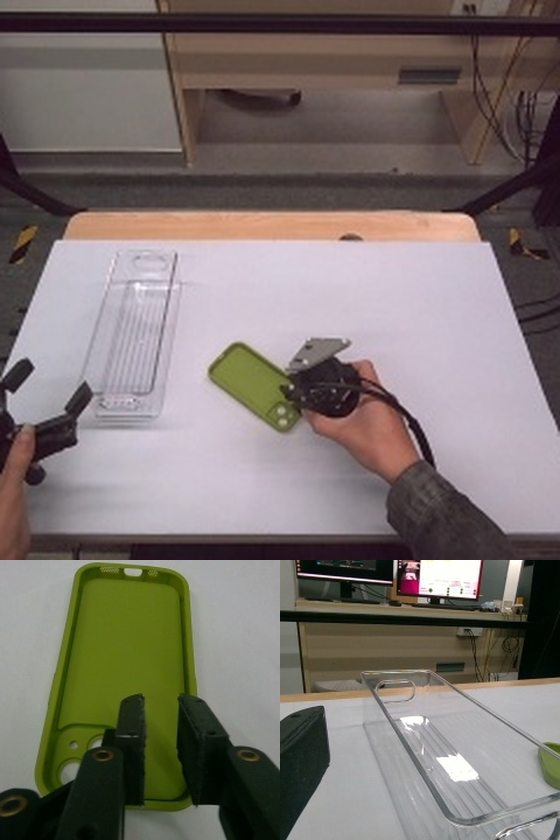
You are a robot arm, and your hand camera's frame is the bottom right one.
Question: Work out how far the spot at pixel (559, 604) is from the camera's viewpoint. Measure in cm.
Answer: 142.7 cm.

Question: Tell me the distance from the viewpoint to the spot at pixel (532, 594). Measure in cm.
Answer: 145.5 cm.

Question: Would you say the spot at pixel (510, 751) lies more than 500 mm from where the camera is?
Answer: Nope.

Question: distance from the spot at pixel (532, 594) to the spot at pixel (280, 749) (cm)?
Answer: 167.3 cm.

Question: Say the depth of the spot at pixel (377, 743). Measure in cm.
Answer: 26.0 cm.

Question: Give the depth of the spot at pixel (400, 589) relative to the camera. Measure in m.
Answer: 1.797 m.

